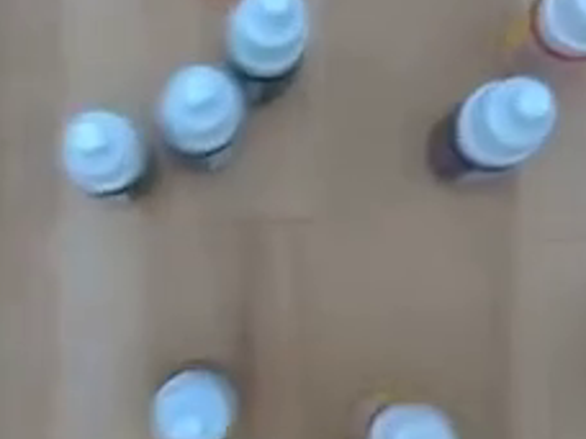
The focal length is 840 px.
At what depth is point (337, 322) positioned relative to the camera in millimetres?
221

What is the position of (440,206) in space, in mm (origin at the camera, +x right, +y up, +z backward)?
(36, 3, -226)

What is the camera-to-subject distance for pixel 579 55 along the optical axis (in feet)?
0.652

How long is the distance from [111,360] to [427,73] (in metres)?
0.110

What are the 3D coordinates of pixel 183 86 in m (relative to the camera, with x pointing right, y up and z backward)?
(-0.024, 0.028, -0.180)

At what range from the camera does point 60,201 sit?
0.216 m

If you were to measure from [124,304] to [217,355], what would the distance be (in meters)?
0.028

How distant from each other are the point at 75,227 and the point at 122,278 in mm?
18

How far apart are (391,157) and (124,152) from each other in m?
0.075

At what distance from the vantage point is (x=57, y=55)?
0.219 metres

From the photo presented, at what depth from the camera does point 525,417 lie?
223mm

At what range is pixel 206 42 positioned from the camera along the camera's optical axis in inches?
8.81

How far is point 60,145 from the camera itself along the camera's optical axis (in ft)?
0.712

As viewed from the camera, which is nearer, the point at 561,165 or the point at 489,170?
the point at 489,170

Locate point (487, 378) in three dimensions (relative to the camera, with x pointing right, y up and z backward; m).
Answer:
(0.049, -0.041, -0.223)

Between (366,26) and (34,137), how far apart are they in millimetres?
91

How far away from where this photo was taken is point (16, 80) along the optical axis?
21.8 centimetres

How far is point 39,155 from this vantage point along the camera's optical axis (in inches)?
8.52

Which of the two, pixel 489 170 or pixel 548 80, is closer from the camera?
pixel 489 170

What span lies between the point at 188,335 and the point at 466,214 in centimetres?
7.7
